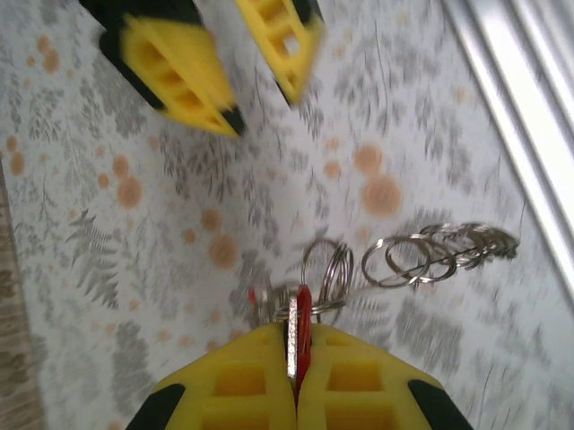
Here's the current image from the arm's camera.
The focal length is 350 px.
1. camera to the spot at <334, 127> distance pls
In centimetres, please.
It's about 36.8 centimetres away.
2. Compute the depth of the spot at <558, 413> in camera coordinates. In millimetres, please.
I'd say 285 millimetres.
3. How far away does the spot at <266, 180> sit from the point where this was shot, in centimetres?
Somewhere near 39.8 centimetres.
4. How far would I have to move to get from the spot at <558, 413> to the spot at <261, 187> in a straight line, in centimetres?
Close to 33.9 centimetres.
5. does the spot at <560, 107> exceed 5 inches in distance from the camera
Yes.
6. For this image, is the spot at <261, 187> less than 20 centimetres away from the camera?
No.
